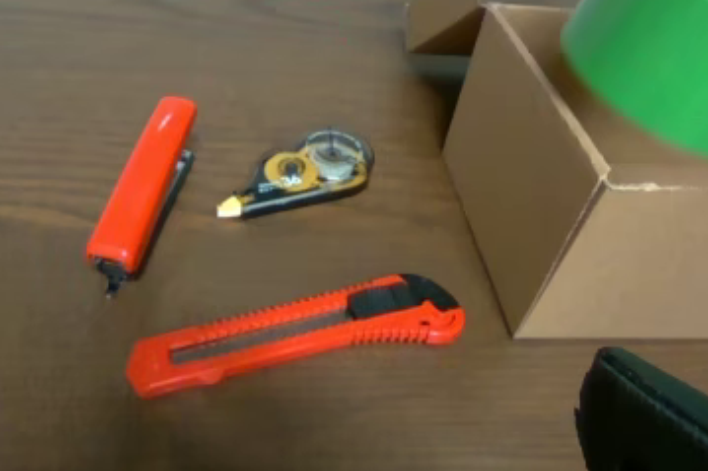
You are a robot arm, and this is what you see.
how far left or right do the fingers have to go to be in line with the box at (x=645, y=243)
The left-right offset of the box with respect to the end effector is 5.5 inches right.
Tool tip moves 9 inches along its heading. Still short of the box afterwards?
No.
